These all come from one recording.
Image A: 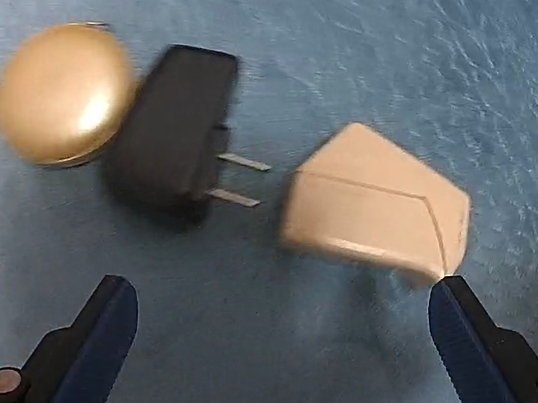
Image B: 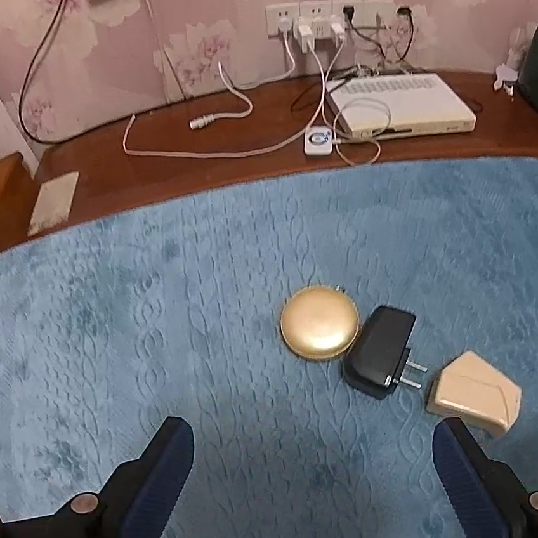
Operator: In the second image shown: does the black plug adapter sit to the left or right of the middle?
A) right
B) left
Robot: A
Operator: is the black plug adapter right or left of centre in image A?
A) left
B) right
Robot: A
